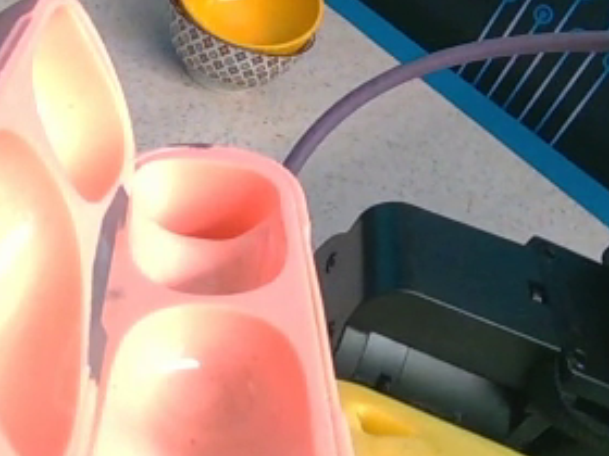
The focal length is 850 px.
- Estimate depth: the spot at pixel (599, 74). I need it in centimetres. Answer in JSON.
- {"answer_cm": 76.6}
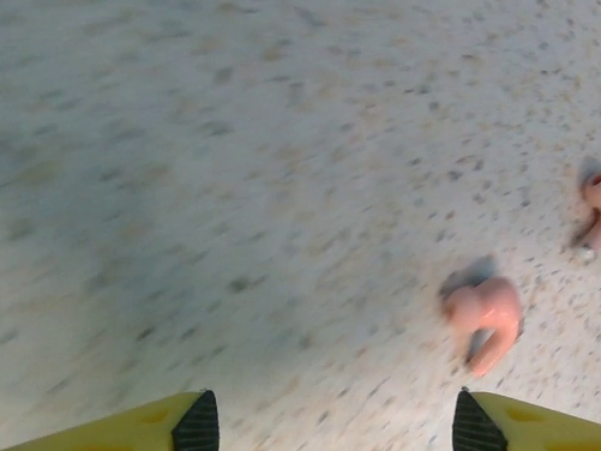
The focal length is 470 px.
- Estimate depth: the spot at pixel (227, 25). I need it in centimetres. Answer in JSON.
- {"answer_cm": 10.7}
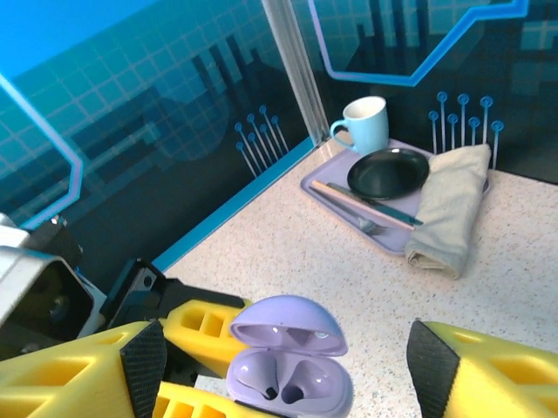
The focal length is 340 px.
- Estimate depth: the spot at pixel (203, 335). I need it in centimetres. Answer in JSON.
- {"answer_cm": 14.7}
